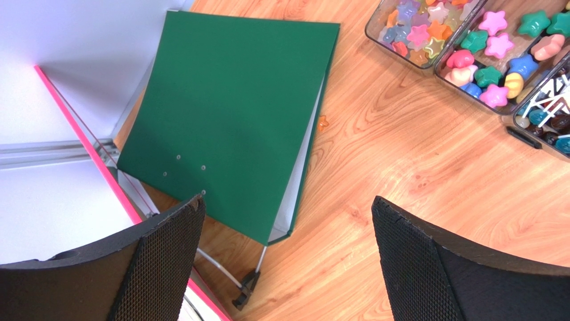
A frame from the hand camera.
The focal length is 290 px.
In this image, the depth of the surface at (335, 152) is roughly 39 centimetres.
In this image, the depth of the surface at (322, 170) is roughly 40 centimetres.
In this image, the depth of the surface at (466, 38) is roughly 29 centimetres.
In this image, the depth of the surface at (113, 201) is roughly 59 centimetres.
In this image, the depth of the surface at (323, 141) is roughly 40 centimetres.
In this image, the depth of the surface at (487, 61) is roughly 29 centimetres.
